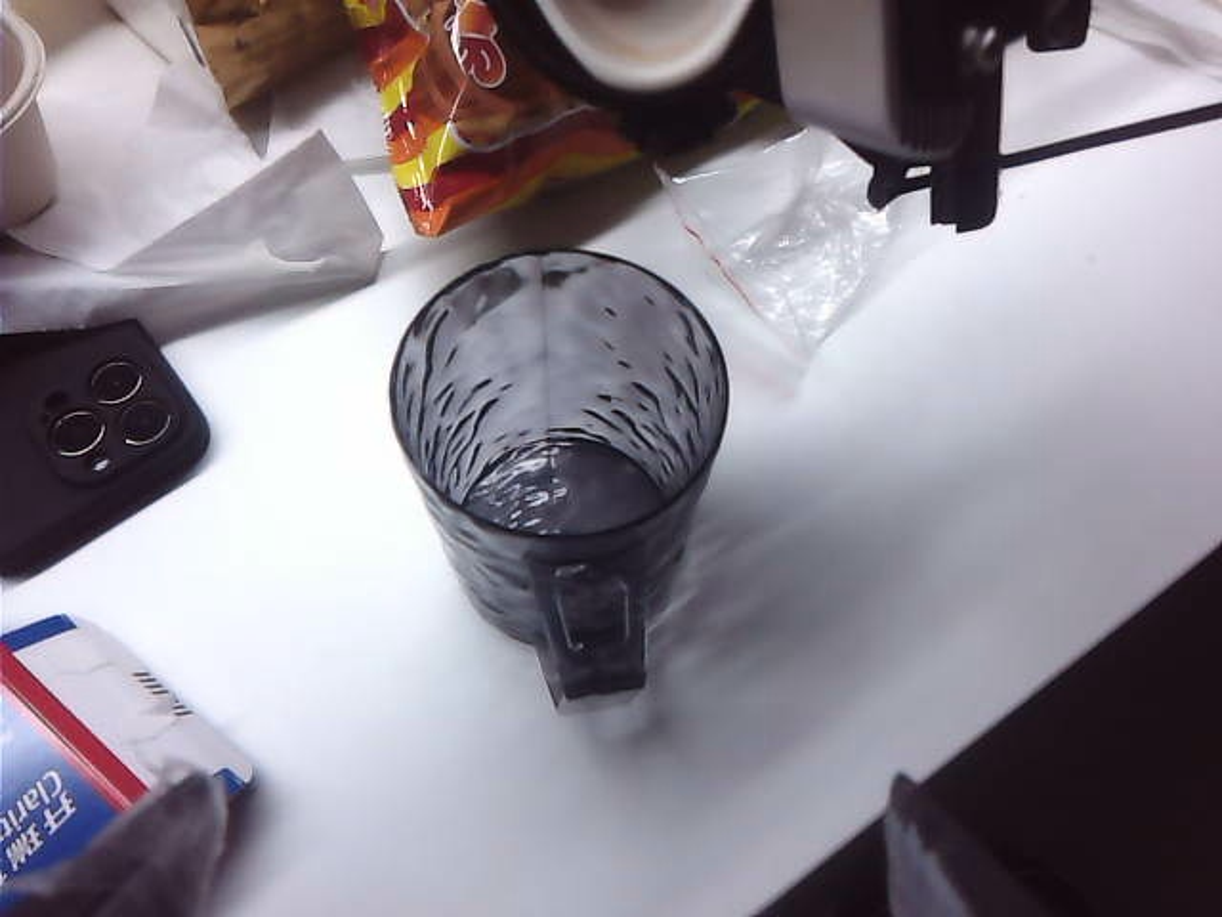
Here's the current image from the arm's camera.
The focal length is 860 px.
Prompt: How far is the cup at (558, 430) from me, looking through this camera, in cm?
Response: roughly 28.0 cm

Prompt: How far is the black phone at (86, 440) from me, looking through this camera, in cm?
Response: roughly 27.5 cm

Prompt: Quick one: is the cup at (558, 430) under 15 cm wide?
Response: yes

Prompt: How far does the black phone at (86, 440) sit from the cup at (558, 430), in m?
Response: roughly 0.148 m

